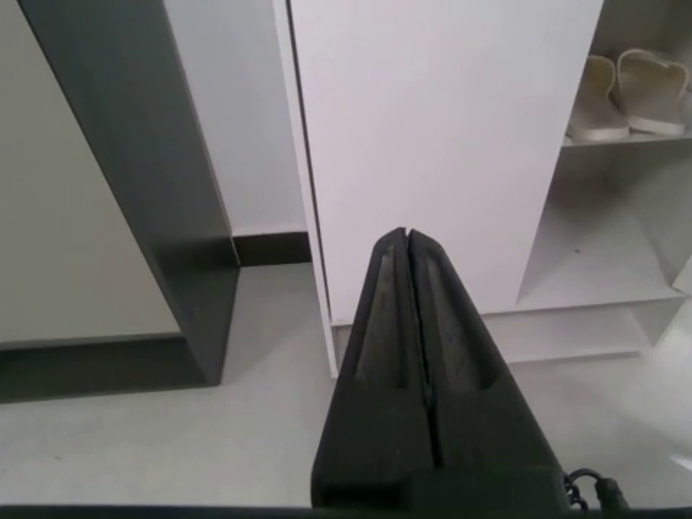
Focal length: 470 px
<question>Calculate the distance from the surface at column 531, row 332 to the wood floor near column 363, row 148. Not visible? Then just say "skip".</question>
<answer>skip</answer>
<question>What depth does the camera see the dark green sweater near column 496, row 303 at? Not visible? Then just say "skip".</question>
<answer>skip</answer>
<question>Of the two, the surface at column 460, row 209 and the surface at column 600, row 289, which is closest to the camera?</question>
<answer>the surface at column 460, row 209</answer>
